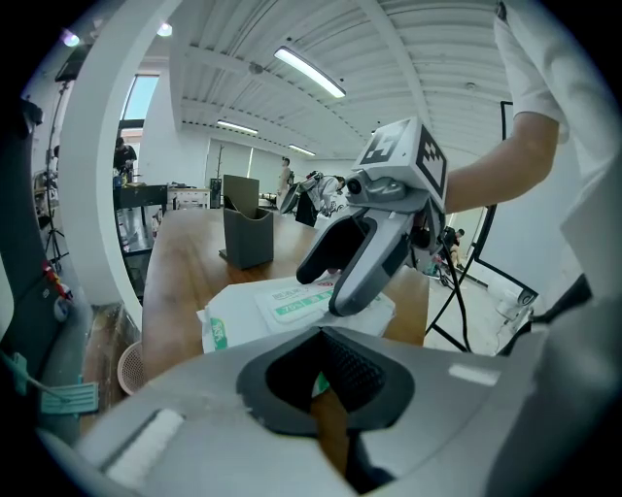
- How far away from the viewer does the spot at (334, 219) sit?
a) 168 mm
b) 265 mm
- a) 168 mm
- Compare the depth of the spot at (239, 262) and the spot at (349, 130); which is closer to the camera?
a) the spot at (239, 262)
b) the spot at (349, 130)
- a) the spot at (239, 262)
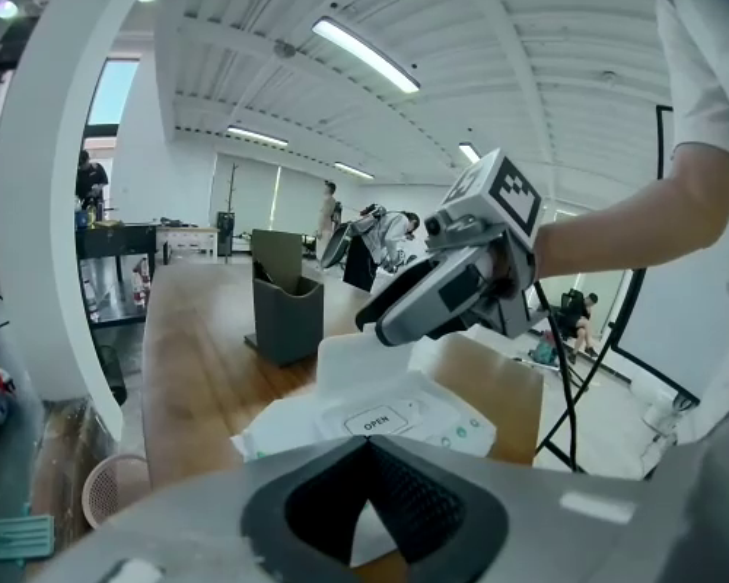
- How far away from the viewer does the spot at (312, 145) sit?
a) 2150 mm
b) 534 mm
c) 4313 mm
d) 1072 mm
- c) 4313 mm
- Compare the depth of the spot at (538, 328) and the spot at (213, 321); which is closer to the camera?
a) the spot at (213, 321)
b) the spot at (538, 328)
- a) the spot at (213, 321)
